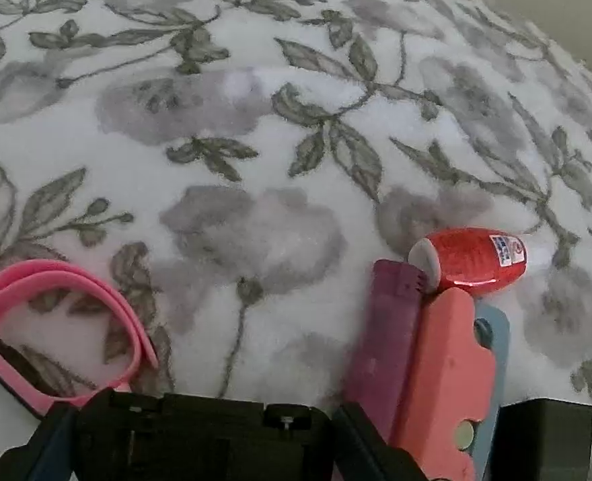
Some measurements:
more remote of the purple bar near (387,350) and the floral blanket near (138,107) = the floral blanket
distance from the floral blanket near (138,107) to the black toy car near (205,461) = 14.7 centimetres
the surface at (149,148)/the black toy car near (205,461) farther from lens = the surface at (149,148)
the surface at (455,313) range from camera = 14.0 centimetres
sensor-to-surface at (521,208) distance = 19.1 centimetres
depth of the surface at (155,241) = 14.7 centimetres
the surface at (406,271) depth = 15.0 centimetres
